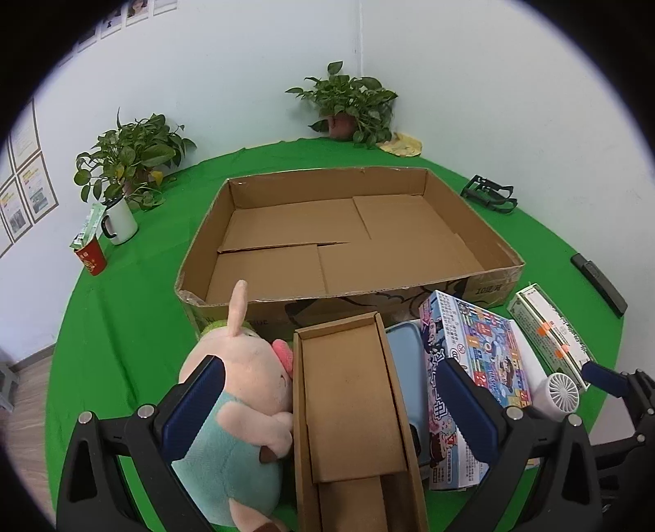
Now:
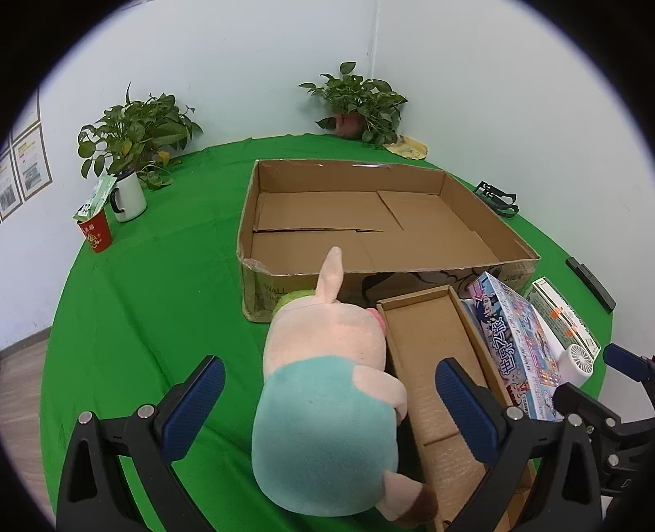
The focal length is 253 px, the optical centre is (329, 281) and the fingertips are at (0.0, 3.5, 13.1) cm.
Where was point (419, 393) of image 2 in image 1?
[320, 430]
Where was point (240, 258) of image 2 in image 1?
[176, 290]
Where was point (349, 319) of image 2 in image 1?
[234, 355]
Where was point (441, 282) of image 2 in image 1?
[382, 304]
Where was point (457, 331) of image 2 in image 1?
[376, 366]
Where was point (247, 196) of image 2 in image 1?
[203, 221]
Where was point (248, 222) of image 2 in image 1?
[208, 245]
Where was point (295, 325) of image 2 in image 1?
[195, 356]
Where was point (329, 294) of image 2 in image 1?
[231, 328]
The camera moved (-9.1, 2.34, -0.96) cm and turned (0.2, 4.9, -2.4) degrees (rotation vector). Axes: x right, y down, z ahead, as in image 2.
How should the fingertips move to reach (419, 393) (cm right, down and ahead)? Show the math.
Match in image 1: (320, 430)
Lens distortion: too large to triangulate
Depth ≈ 16.4 cm
Right of the camera ≈ 6.6 cm
Down from the camera ≈ 8.3 cm
Offset = (right, down, depth) − fingertips = (6.6, 8.3, 16.4) − (0.0, 3.5, 13.1) = (6.6, 4.8, 3.3) cm
Is that point where the fingertips would close? no
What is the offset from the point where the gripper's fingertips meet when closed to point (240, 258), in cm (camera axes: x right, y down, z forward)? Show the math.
Match in image 1: (176, 290)
Lens distortion: too large to triangulate
Depth ≈ 21.1 cm
Right of the camera ≈ -7.8 cm
Down from the camera ≈ -2.0 cm
Offset = (right, down, depth) − fingertips = (-7.8, -2.0, 21.1) − (0.0, 3.5, 13.1) = (-7.8, -5.5, 8.0) cm
Is that point where the fingertips would close? no
